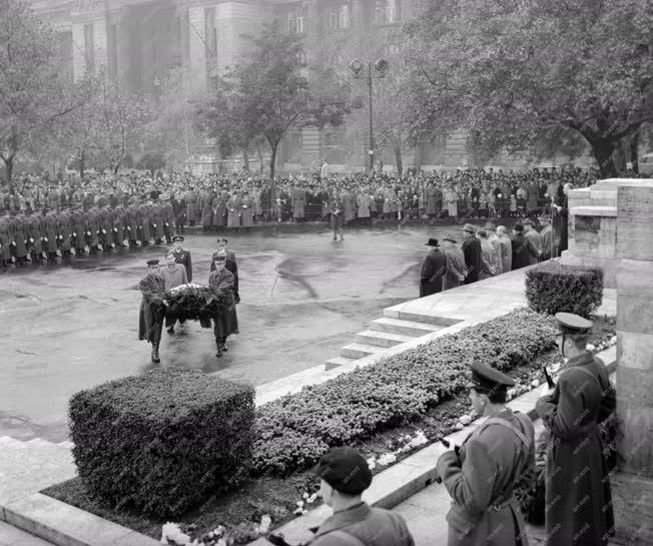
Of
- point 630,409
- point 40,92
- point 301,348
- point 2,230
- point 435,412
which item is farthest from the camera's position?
point 40,92

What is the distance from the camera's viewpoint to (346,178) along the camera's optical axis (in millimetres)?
39906

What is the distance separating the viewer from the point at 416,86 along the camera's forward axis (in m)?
31.5

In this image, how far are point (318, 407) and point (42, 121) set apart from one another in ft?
96.2

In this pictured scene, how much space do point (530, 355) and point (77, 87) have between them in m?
30.5

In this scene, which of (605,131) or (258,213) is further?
(258,213)

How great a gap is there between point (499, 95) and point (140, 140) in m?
35.5

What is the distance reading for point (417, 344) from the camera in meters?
11.8

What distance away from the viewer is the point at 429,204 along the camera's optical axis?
115 feet

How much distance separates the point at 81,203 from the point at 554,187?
1812 centimetres

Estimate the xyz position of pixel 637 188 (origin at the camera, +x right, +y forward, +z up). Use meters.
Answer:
(2.18, 6.45, 0.59)

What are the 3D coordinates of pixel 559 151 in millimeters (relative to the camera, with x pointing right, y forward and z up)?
(10795, 42594, 5618)

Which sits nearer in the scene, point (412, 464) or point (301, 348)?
point (412, 464)

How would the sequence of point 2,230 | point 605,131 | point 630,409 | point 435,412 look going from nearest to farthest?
point 630,409 → point 435,412 → point 2,230 → point 605,131

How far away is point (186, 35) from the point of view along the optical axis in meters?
75.5

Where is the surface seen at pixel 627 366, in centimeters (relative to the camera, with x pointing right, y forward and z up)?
(217, 663, -67)

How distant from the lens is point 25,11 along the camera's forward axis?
116 feet

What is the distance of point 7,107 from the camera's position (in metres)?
33.3

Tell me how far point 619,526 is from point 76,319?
12.1 m

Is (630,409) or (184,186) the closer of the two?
(630,409)

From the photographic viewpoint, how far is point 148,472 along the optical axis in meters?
6.42

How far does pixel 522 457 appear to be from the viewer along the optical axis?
4730mm

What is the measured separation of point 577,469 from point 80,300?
47.6ft
